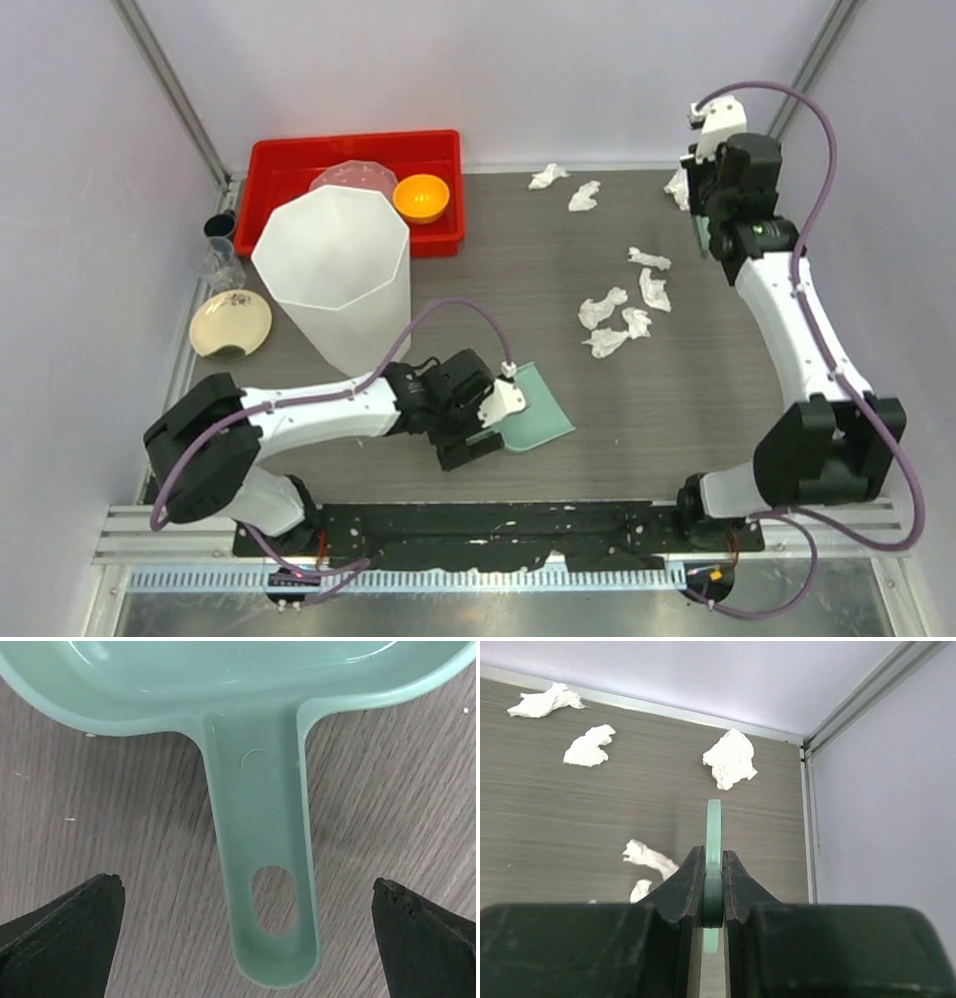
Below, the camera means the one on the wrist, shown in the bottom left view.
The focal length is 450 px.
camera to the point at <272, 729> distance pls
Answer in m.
Roughly 0.114 metres from the viewpoint.
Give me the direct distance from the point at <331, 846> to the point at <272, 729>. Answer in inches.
2.5 inches
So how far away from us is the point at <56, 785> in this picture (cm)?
Somewhere near 16.4 centimetres.
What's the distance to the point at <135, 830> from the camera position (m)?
0.169 metres from the camera.
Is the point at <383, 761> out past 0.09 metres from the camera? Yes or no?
Yes.
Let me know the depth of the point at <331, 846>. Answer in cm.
Maybe 16.2 centimetres.
